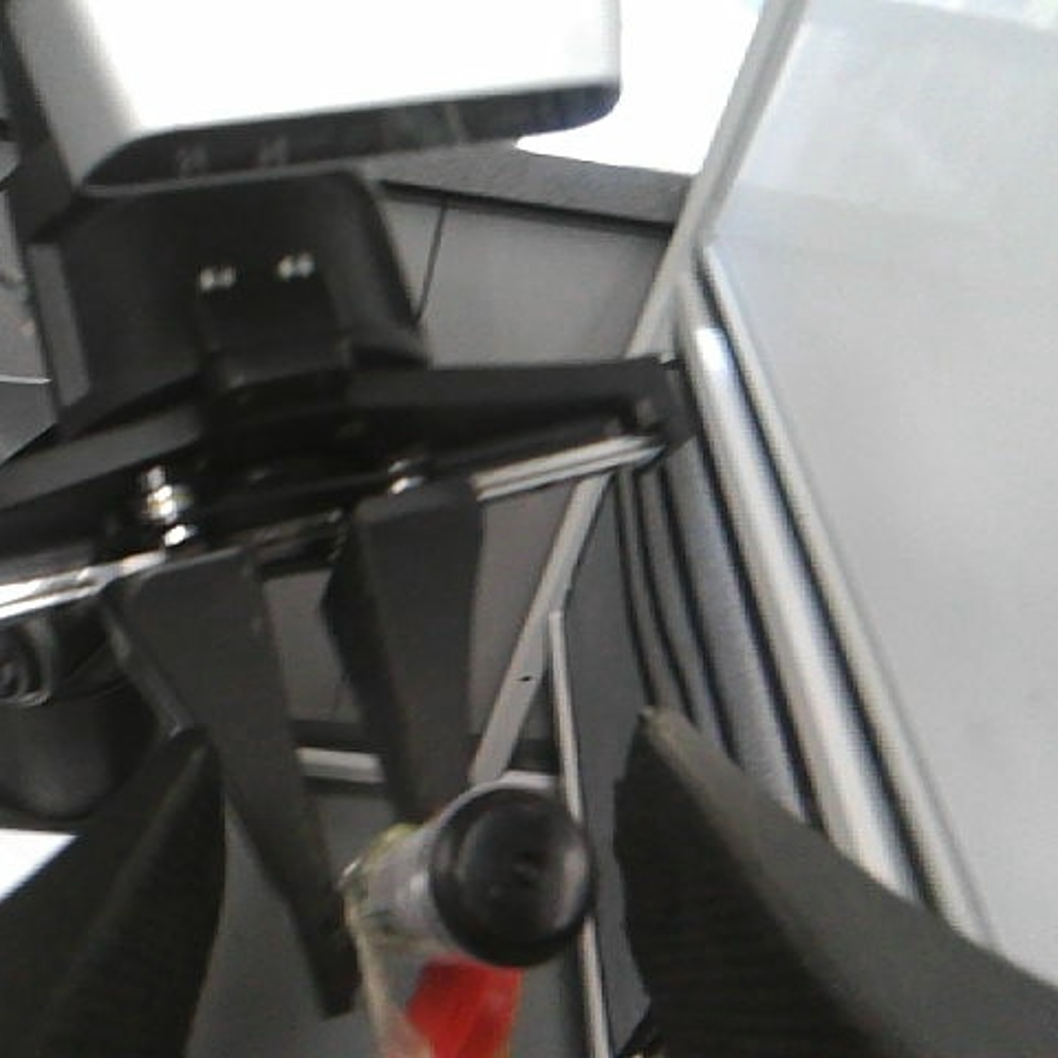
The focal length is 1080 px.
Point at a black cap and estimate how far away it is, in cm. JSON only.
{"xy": [514, 860], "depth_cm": 8.9}
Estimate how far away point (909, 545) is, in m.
0.46
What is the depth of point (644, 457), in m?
0.20
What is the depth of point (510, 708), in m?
1.18
